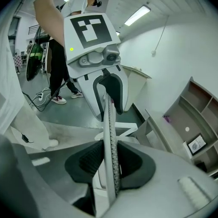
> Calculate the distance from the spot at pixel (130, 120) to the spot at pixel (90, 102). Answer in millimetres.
approx. 1106 mm
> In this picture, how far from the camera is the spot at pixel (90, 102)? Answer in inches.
approx. 4.3 in
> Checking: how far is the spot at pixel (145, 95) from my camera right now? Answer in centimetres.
approx. 117.8 cm
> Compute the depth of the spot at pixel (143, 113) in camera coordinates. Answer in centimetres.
approx. 116.5 cm
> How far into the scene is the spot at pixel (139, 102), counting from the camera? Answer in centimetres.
approx. 130.8 cm
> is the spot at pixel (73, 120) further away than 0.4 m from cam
yes
